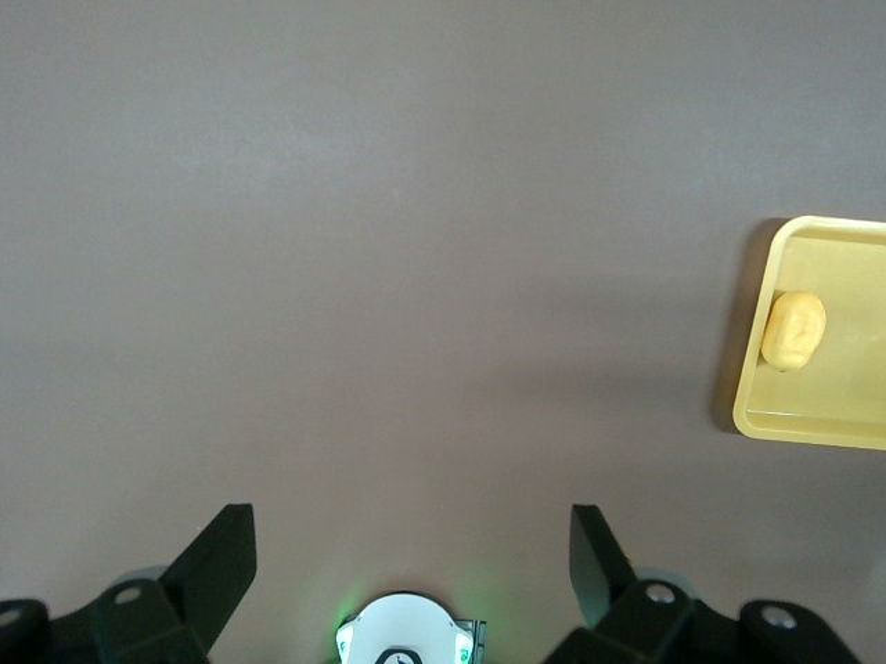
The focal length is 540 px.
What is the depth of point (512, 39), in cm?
56.8
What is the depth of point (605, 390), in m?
0.65
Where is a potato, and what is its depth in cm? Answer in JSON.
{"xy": [795, 329], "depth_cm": 59.2}
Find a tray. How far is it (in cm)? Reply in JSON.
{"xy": [818, 414], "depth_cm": 65.0}
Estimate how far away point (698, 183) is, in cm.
59.3
